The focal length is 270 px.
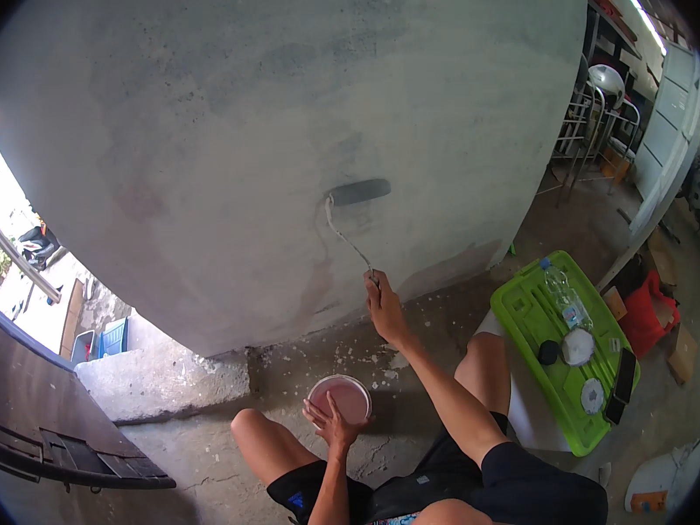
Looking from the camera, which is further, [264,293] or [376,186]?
[264,293]

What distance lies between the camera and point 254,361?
0.88 metres

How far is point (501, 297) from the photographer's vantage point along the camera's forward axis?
595mm

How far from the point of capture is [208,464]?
63.7 centimetres

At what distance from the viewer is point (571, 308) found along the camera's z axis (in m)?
0.51

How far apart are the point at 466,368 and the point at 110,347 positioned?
1.76m

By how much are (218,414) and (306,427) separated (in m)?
0.32

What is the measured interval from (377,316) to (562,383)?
496 mm

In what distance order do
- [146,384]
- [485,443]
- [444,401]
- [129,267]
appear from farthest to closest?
1. [146,384]
2. [129,267]
3. [444,401]
4. [485,443]

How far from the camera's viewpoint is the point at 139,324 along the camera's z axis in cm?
110.8

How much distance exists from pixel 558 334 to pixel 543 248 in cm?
80.1

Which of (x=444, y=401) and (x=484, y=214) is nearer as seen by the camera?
(x=444, y=401)

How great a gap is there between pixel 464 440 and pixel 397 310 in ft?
0.91

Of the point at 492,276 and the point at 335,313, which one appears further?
the point at 492,276

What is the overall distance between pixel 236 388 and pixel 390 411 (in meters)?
0.50

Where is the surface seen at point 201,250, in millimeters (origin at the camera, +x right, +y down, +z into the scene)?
(-295, -24, 480)

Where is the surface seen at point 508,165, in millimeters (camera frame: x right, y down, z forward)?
(413, -254, 583)

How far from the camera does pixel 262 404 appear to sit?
78.2 centimetres

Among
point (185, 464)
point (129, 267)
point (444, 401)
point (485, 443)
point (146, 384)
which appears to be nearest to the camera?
point (485, 443)

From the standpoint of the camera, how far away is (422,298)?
3.219 feet

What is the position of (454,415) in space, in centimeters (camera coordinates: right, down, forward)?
(17.4, 25.2, 37.1)

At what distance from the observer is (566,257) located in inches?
25.39

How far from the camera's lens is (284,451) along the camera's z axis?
467mm
